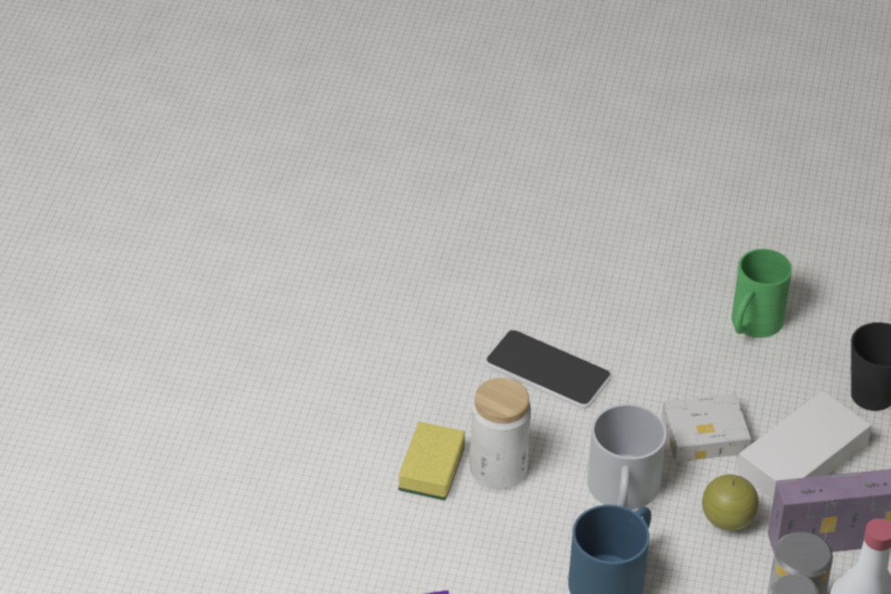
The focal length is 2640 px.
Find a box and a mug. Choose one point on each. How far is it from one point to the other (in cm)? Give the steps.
Box: pixel (705, 427), depth ≈ 321.6 cm
Mug: pixel (609, 550), depth ≈ 309.5 cm
Offset across the image ≈ 18.7 cm
Depth offset = 321.6 - 309.5 = 12.1 cm
Straight-line distance = √(offset across the image² + depth offset²) = √(18.7² + 12.1²) = 22.3 cm
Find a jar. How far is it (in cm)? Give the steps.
Position in the image: (500, 432)
Edge pixels: (471, 431), (529, 434)
Span in pixels = √((529 - 471)² + (434 - 431)²) = 58 px
True span ≈ 6.9 cm
Distance from the camera = focal length · true span / span in pixels = 2640 · 6.9 / 58 = 314.1 cm
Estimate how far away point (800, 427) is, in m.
3.210
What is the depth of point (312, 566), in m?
3.084
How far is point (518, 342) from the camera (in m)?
3.341
